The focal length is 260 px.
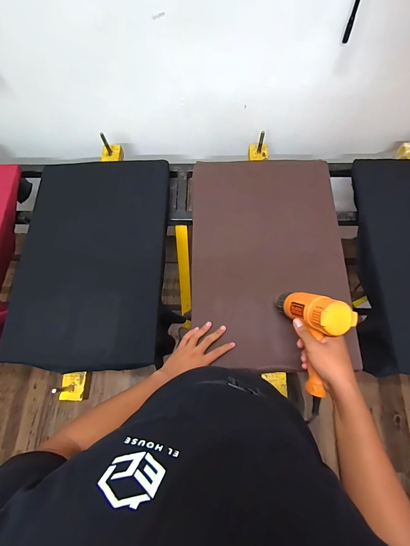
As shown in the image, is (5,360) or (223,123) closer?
(5,360)

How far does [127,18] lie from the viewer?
0.733 meters

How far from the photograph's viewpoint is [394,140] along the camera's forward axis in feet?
3.148

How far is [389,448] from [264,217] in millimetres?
1412

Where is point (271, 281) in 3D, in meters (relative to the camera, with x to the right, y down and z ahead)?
(0.184, 0.026, 0.736)

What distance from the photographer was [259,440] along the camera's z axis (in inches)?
15.72

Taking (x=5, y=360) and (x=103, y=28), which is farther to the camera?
(x=103, y=28)

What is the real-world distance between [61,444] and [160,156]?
1.002 metres

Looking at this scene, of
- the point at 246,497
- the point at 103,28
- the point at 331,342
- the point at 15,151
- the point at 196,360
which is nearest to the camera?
the point at 246,497

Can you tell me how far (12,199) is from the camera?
820 millimetres

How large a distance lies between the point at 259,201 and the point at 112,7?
0.651 metres

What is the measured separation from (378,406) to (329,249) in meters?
1.149

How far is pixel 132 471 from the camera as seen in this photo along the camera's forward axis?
0.238 m

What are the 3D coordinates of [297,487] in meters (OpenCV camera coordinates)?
(0.126, 0.293, 0.353)

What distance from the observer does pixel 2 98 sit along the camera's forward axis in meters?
0.891

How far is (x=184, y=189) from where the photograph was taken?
2.941ft

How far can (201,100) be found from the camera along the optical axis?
882mm

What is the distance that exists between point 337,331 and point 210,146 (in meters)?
0.821

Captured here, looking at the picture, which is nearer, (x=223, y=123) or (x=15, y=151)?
(x=223, y=123)

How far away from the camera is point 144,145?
3.450ft

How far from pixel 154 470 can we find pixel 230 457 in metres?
0.199

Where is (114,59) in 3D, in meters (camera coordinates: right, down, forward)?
(-0.282, -0.661, 0.823)

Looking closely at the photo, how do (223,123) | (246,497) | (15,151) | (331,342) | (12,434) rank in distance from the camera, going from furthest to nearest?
(12,434)
(15,151)
(223,123)
(331,342)
(246,497)
